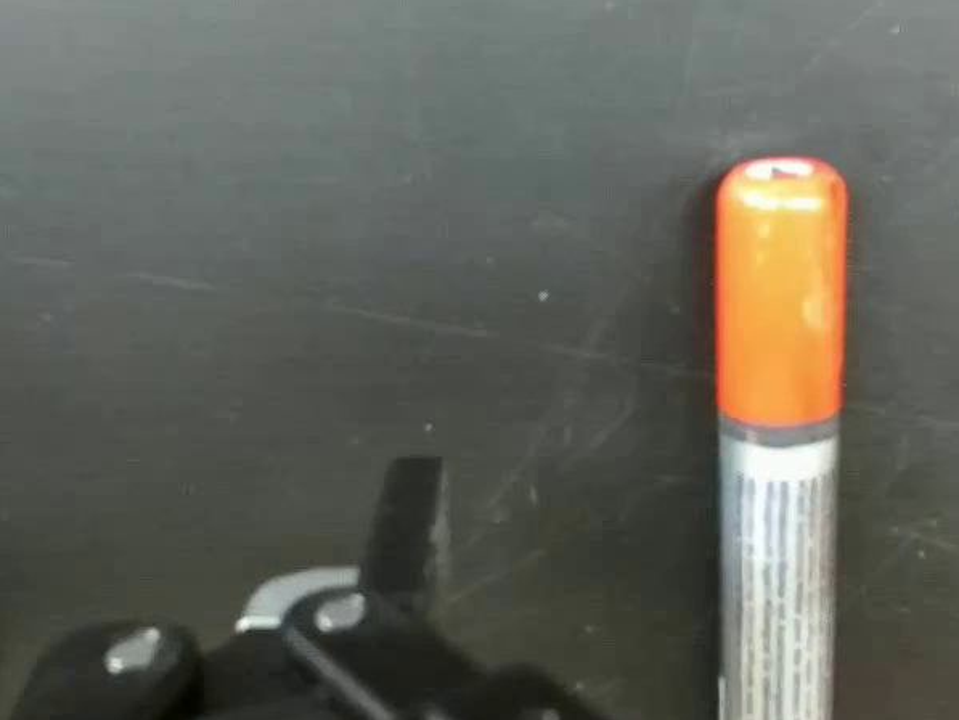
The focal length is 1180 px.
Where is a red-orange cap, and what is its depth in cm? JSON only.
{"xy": [784, 192], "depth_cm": 15.9}
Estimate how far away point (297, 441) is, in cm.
18.7
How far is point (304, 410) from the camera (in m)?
0.18
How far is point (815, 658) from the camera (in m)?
0.19
